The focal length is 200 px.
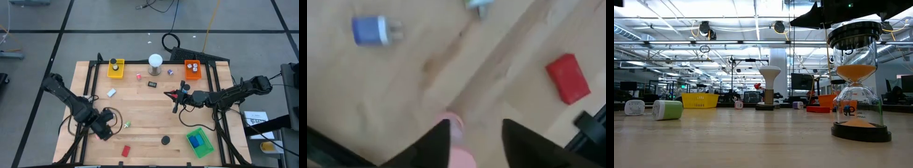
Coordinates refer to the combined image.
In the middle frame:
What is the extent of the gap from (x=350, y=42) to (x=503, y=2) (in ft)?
0.608

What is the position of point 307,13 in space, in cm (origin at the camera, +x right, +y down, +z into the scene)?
(-16.6, -7.8, 22.3)

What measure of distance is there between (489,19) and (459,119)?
130 mm

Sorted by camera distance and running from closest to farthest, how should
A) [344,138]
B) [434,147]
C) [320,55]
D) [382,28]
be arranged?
[434,147], [382,28], [320,55], [344,138]

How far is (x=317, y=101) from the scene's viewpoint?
0.809 ft

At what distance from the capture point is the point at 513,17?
9.52 inches

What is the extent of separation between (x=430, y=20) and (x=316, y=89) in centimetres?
16.4

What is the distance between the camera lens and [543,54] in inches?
10.06

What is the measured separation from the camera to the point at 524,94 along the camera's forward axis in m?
0.266

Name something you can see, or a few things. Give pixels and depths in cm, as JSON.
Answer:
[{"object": "small pink plastic hourglass", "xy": [456, 158], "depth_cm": 16.7}, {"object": "blue-and-white plug", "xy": [372, 29], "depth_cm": 20.5}]

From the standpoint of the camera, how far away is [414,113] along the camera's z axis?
260mm

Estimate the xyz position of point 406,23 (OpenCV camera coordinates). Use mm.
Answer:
(-57, -71, 234)

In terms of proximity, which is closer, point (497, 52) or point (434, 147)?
point (434, 147)

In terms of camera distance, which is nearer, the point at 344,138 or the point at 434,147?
the point at 434,147

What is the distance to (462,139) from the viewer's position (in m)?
0.271

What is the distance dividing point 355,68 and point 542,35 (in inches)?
9.19

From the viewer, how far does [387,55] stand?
24.0cm

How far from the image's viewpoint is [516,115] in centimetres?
27.2
